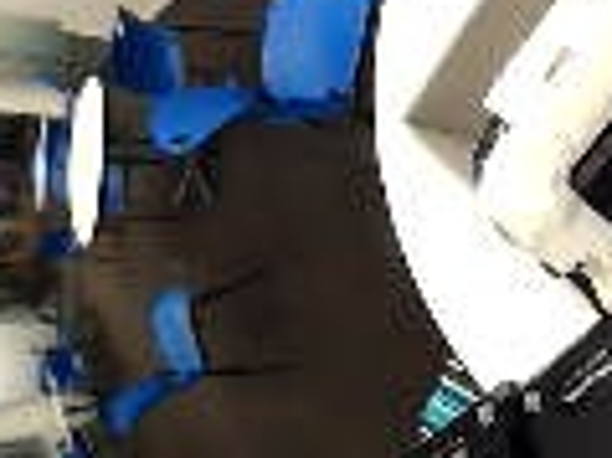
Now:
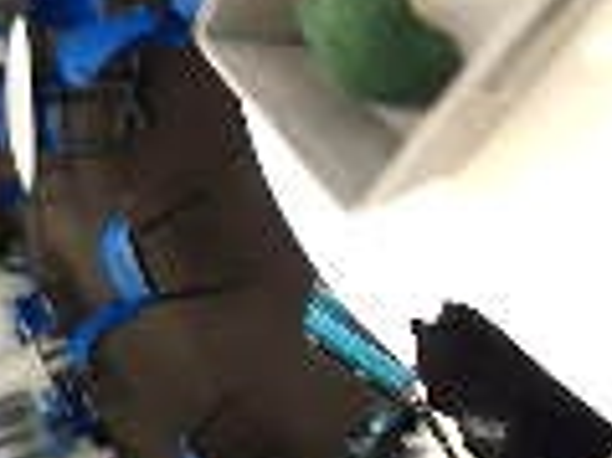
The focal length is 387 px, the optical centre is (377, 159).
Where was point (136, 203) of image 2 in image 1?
[192, 274]
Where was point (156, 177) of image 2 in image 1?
[217, 250]
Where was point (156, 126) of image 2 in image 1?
[221, 201]
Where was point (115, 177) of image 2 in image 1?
[171, 245]
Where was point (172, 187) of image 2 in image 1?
[233, 262]
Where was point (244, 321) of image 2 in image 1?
[297, 406]
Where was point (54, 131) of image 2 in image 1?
[116, 191]
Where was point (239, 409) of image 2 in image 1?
out of view
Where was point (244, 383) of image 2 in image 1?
out of view
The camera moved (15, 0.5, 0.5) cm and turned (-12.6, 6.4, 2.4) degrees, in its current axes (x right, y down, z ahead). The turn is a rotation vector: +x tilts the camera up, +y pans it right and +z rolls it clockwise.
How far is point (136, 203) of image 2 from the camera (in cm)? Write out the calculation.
In image 1: (192, 274)
Lens distortion: too large to triangulate
Depth ≈ 258.4 cm
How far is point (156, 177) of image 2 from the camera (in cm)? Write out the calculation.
In image 1: (217, 250)
Lens distortion: too large to triangulate
Depth ≈ 236.4 cm
